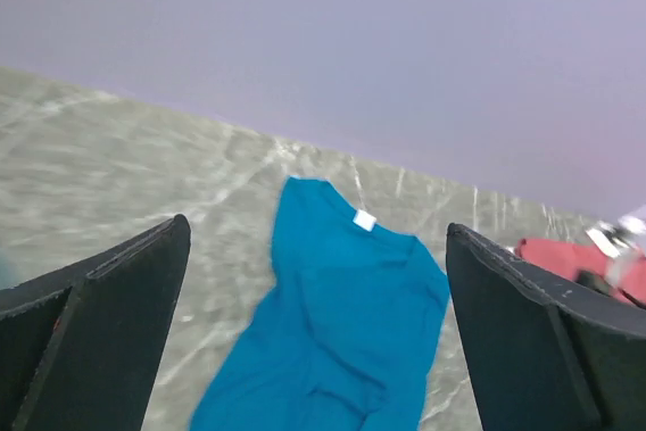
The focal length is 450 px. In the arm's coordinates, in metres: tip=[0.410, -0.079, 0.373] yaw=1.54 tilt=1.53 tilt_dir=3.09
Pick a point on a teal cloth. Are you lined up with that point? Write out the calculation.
Teal cloth: pixel (329, 365)
Where the gripper would land if lowered straight down: (163, 406)
Gap right in the image ≈ 0.164 m
Gap up in the image ≈ 0.055 m
Image right, in the arm's axes = (cos(yaw), sin(yaw)) = (cos(1.54), sin(1.54)) = (0.031, 1.000)
Image up, in the arm's axes = (-sin(yaw), cos(yaw)) = (-1.000, 0.031)
Move = gap right × image right + gap up × image up = 0.164 × (0.031, 1.000) + 0.055 × (-1.000, 0.031) = (-0.050, 0.166) m
Target = tip + move = (0.410, -0.079) + (-0.050, 0.166) = (0.360, 0.087) m
Distance to move = √((-0.050)² + 0.166²) = 0.173 m
Lined up (within 0.02 m)? 0.173 ≥ 0.02, so no
